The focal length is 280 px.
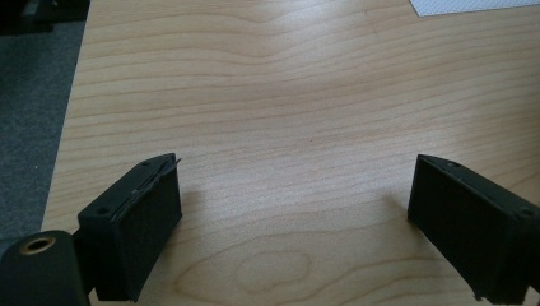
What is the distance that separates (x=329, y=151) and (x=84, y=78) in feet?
0.383

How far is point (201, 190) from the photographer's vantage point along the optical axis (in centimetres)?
10.5

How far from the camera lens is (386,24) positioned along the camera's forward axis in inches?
5.69

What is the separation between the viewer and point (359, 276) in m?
0.091

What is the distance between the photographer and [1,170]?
717 mm

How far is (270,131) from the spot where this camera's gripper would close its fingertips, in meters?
0.019

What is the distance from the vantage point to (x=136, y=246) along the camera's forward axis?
0.065 metres

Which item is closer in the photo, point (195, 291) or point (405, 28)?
point (195, 291)

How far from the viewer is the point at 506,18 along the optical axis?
14.6cm

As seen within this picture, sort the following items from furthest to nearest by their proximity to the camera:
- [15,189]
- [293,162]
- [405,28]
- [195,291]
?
[15,189]
[405,28]
[293,162]
[195,291]

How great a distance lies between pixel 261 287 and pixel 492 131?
11.3cm

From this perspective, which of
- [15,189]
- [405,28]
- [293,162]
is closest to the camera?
[293,162]

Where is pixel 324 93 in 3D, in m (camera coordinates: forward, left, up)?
(0.125, -0.024, 0.027)

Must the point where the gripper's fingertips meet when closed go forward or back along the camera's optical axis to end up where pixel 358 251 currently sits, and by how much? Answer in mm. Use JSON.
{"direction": "back", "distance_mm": 19}

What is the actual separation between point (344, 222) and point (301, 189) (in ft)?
0.064

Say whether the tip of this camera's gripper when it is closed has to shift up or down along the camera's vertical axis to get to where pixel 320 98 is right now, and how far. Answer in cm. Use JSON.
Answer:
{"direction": "up", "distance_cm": 3.2}

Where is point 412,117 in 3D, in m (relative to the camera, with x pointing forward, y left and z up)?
(0.119, -0.061, 0.015)

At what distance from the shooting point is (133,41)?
0.139 m

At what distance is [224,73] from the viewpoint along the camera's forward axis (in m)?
0.130

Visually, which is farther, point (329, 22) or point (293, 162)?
point (329, 22)

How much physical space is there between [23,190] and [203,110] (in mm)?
833

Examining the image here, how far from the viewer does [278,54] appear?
13.5 cm

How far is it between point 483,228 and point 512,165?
0.218ft

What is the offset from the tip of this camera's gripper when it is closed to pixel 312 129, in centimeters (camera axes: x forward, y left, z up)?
(0.3, -0.8, 1.7)

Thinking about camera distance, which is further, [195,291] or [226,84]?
[226,84]

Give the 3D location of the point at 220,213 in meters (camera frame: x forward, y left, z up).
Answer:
(0.101, 0.018, -0.022)
